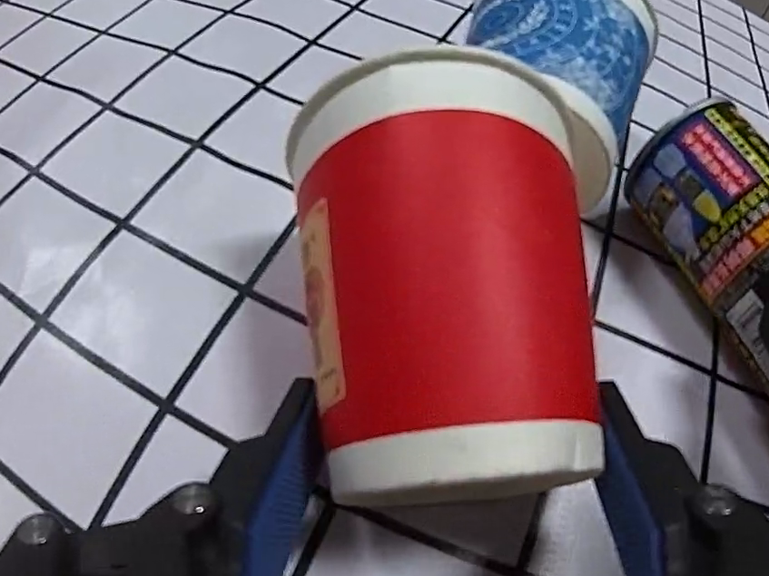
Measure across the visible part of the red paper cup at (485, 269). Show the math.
Physical span ≈ 5.2 cm
Edges: (306, 292), (582, 258)
Apparent span = √((582 − 306)² + (292 − 258)²) = 278 px
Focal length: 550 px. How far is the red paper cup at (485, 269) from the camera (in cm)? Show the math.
Depth = focal length × physical span / apparent span = 550 × 5.2 / 278 = 10.3 cm
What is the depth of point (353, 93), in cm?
10.7
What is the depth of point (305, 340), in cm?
13.7
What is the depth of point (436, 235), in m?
0.092
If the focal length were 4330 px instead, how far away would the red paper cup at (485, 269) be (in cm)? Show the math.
Depth = focal length × physical span / apparent span = 4330 × 5.2 / 278 = 81.0 cm
